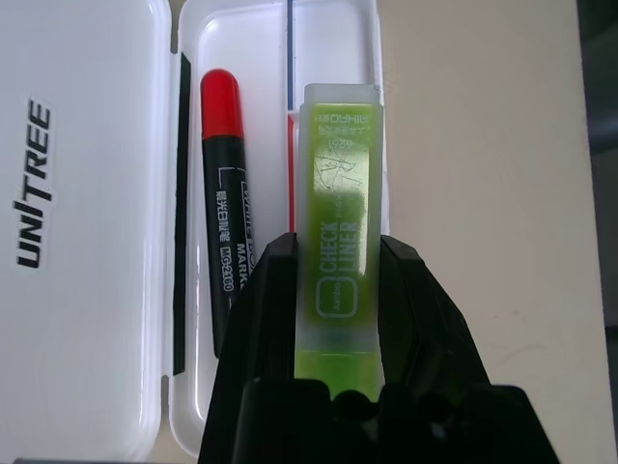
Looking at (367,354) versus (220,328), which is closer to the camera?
(367,354)

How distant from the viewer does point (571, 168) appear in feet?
0.474

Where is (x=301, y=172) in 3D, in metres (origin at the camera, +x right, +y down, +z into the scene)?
(-0.002, -0.017, 0.108)

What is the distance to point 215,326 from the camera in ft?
0.482

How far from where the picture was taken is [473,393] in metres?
0.061

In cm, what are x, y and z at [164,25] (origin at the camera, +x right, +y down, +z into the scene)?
(-6.2, -9.0, 16.3)

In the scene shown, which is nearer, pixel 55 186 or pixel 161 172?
pixel 55 186

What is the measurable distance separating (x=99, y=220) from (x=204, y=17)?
103mm

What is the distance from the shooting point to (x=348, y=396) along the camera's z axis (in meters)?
0.062

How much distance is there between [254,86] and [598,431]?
0.187m

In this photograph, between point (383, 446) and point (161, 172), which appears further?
point (161, 172)

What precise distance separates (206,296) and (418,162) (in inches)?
4.03

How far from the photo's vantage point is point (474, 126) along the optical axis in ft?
0.500

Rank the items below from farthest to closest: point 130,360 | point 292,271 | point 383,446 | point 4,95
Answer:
1. point 130,360
2. point 4,95
3. point 292,271
4. point 383,446

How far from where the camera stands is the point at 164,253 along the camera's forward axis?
0.509ft

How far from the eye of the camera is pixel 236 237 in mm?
149

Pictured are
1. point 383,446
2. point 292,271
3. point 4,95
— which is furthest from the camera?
point 4,95

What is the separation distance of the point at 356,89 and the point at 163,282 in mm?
105

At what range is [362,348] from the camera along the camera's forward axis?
4.12 inches

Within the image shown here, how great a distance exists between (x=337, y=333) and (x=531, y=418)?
0.053 meters

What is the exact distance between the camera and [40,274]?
12.0 cm

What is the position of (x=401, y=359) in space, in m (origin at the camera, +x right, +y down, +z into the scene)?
(0.021, 0.028, 0.085)

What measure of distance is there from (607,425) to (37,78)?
8.97 inches
